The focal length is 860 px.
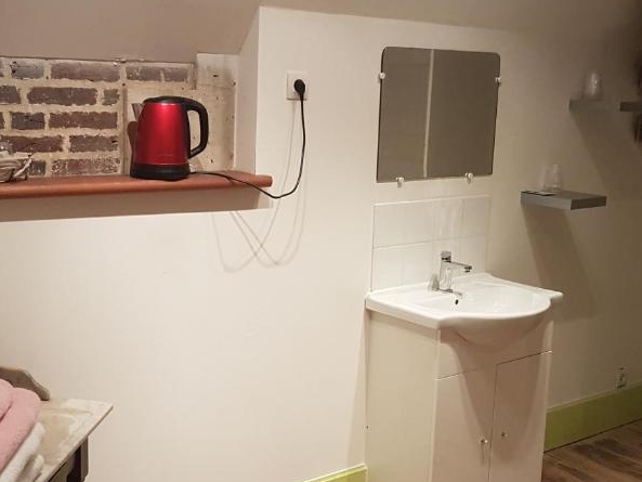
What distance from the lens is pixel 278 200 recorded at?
269 cm

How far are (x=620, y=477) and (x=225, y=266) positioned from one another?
1935 mm

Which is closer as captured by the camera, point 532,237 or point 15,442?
point 15,442

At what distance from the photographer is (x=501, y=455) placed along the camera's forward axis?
3011 millimetres

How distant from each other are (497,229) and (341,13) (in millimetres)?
1111

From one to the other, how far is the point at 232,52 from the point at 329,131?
0.41 meters

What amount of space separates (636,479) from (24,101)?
272cm

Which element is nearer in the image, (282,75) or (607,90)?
(282,75)

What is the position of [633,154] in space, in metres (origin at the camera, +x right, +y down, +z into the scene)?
(1.34, -0.37, 3.83)

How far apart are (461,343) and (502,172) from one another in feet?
2.84

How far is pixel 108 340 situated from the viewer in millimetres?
2363

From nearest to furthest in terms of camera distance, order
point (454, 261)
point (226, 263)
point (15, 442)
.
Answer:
point (15, 442)
point (226, 263)
point (454, 261)

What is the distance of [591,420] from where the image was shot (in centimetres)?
389

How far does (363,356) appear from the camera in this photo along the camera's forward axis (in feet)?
9.82

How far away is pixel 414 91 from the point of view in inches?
118

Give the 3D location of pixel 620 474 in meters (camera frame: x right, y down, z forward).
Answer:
(1.20, 0.94, 3.51)

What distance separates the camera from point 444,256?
10.3ft

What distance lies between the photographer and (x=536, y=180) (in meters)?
3.49

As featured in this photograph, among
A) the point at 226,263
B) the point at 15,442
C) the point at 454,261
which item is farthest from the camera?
the point at 454,261

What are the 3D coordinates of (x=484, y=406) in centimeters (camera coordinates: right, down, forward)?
(54, 55, 290)

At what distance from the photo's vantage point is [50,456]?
5.39ft

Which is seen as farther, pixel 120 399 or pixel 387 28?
pixel 387 28

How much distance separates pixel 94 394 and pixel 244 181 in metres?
0.74
